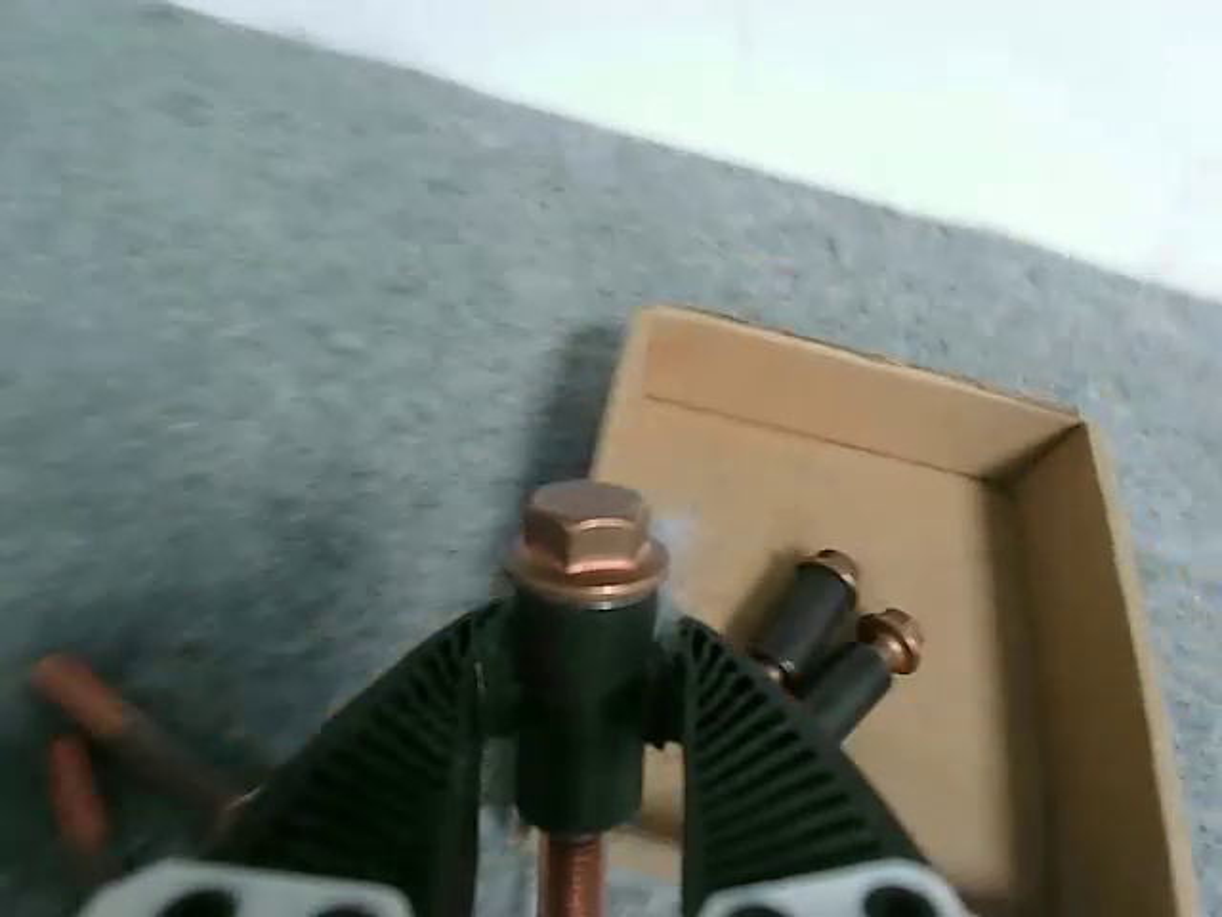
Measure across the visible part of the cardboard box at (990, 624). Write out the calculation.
True span ≈ 18.9 cm
Edges: (681, 310), (1183, 821)
Apparent span = sqrt((1183 - 681)^2 + (821 - 310)^2) = 716 px
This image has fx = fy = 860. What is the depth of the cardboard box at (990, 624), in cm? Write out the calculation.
Depth = focal length * true span / apparent span = 860 * 18.9 / 716 = 22.7 cm
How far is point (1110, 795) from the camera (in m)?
0.23
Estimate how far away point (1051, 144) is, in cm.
36.9
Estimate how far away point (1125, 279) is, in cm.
40.9
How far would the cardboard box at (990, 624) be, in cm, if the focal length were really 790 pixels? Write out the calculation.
Depth = focal length * true span / apparent span = 790 * 18.9 / 716 = 20.9 cm
